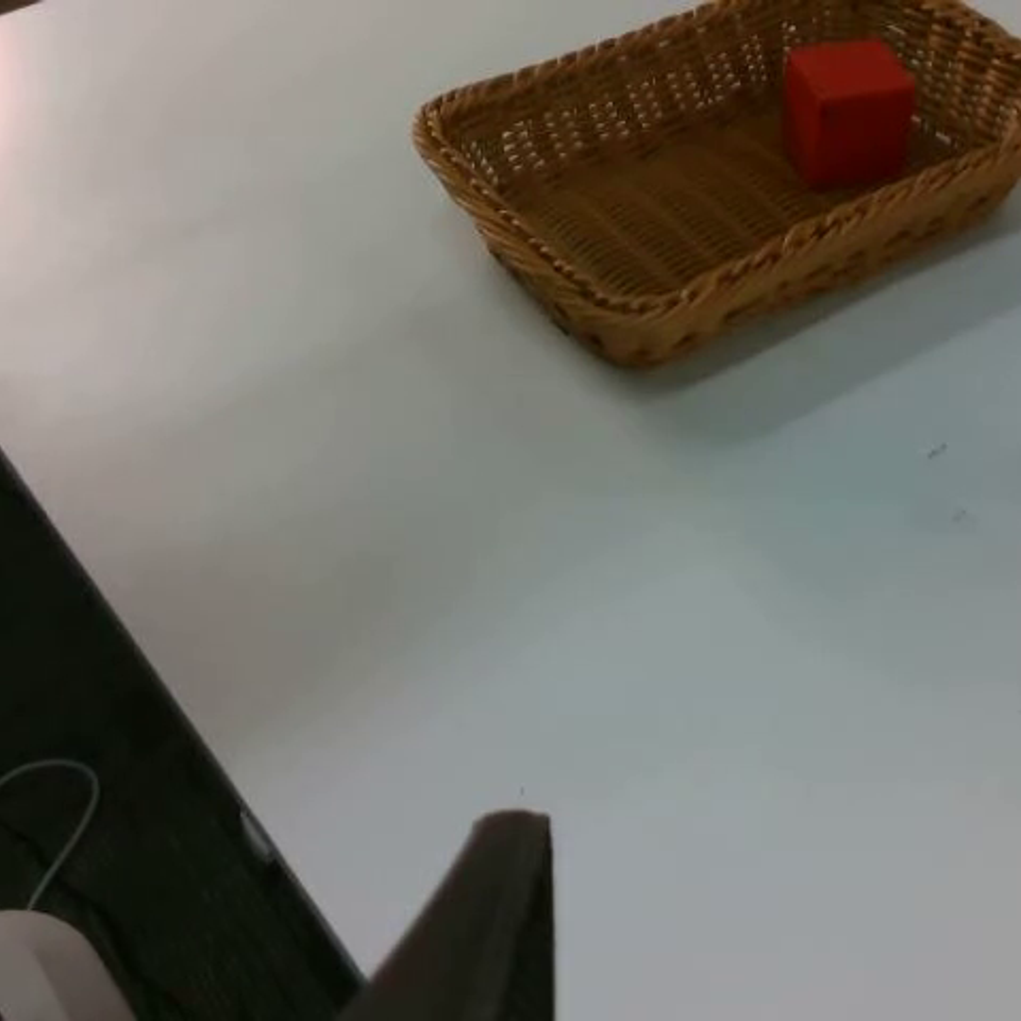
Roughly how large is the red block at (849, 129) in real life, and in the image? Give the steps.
Real size ≈ 6.7 cm
Edge pixels: (849, 43), (849, 186)
Size in the image = 186 - 43 = 143 px
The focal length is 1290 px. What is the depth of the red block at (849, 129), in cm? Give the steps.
Depth = focal length * real size / size in the image = 1290 * 6.7 / 143 = 60.4 cm
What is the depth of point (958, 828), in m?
0.433
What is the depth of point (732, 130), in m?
0.697
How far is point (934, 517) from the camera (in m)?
0.529
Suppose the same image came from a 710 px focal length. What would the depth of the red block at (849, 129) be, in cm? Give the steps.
Depth = focal length * real size / size in the image = 710 * 6.7 / 143 = 33.3 cm
